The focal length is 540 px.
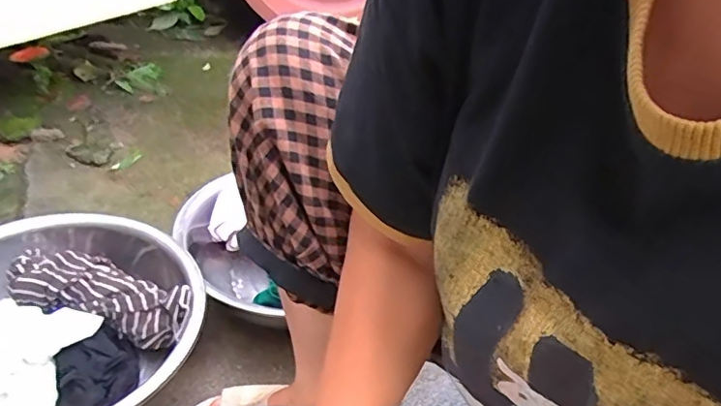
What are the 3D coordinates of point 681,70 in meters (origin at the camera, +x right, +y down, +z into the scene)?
(0.112, -0.045, 0.191)

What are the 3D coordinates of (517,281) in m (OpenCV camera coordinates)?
(0.068, 0.034, 0.230)

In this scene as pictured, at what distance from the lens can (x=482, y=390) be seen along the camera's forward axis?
269mm

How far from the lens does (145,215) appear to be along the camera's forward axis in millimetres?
1014

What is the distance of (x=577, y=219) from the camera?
20.4 cm

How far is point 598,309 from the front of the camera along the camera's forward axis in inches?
7.46

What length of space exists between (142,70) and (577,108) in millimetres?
1496

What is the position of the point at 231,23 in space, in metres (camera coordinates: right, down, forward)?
(-0.419, -0.579, 1.850)

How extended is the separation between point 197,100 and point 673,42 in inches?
53.69

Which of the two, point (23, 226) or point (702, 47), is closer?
point (702, 47)

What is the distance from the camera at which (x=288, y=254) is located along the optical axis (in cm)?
49.3

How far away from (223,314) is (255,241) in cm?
35.7

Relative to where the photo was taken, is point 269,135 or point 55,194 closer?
point 269,135

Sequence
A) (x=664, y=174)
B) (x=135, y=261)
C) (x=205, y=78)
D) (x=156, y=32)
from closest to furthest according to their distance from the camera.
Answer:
(x=664, y=174) → (x=135, y=261) → (x=205, y=78) → (x=156, y=32)

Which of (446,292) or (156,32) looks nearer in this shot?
(446,292)

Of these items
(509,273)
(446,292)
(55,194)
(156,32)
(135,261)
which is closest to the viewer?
(509,273)

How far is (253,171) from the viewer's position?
0.47 meters

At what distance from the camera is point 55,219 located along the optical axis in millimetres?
821

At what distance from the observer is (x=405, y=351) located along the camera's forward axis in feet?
1.26

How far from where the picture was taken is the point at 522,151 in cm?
22.0

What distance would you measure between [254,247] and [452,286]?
0.28m

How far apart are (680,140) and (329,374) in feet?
0.97

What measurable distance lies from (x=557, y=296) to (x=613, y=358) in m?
0.03
